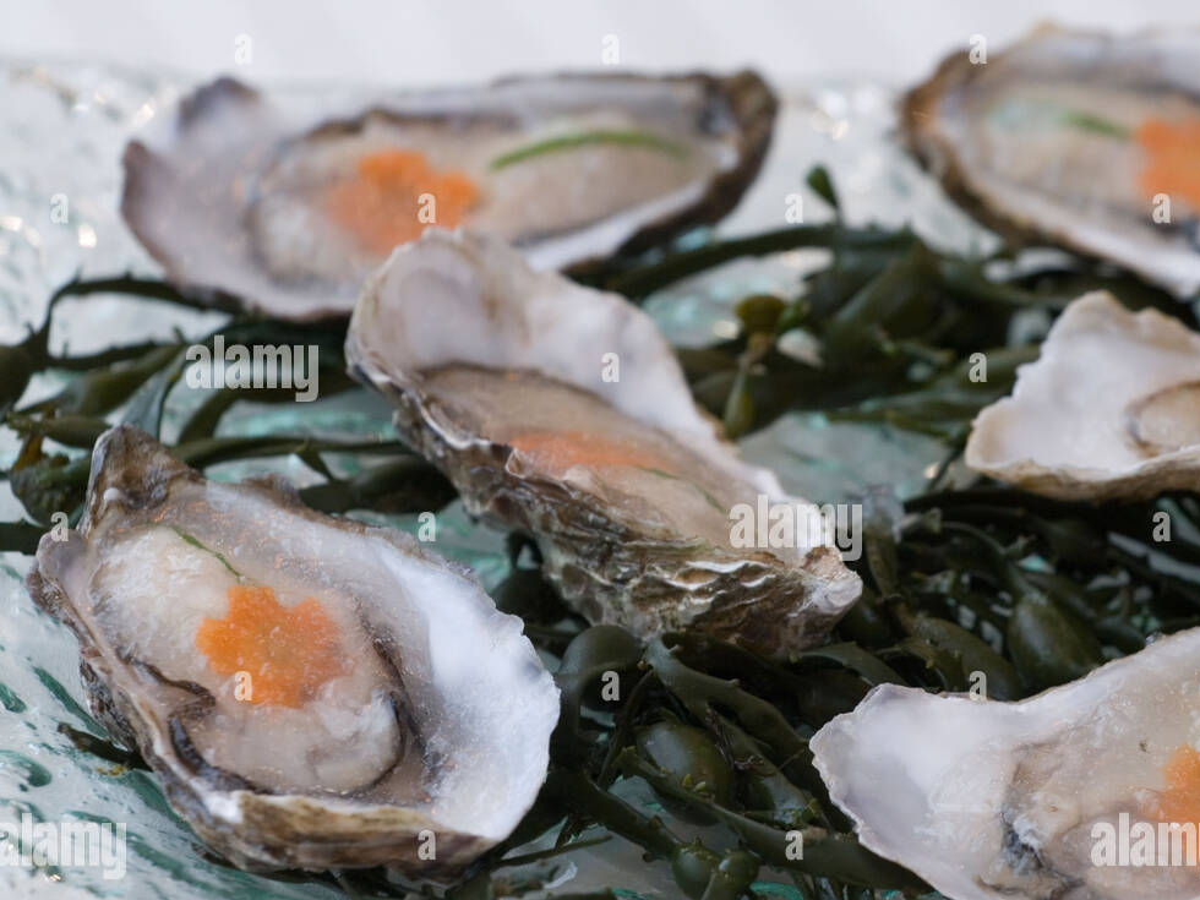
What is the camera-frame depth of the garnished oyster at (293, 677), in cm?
69.3
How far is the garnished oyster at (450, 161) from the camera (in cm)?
80.4
